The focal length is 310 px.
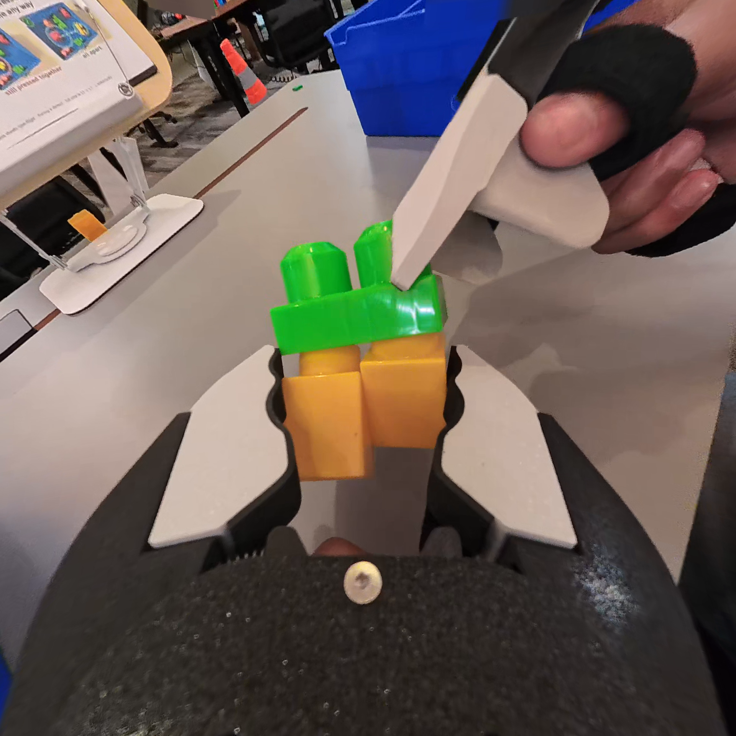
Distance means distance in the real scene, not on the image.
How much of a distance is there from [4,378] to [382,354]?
464mm

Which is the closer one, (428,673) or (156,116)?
(428,673)

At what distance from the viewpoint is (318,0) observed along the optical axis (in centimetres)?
207.2

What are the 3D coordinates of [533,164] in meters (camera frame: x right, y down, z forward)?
(0.049, -0.060, 0.091)

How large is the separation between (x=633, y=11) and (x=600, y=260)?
0.427ft

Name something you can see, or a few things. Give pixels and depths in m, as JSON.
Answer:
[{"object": "picture sheet", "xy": [59, 79], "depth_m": 0.296}, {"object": "green block", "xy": [358, 318], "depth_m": 0.104}, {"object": "blue bin", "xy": [402, 79], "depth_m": 0.321}]

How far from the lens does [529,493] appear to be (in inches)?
2.63

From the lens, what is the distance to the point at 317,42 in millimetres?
2207

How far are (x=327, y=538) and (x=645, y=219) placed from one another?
7.95 inches

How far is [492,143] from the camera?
0.269 ft

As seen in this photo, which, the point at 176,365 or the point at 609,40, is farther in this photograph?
the point at 176,365

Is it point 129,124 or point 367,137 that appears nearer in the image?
point 129,124

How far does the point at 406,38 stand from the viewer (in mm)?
287

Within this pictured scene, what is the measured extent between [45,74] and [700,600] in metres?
0.733

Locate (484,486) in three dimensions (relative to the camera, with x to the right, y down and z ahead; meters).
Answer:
(0.026, 0.026, 0.068)

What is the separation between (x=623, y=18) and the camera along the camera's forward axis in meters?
0.101

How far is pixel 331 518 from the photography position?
0.538 ft

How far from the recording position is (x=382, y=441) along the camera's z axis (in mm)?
117
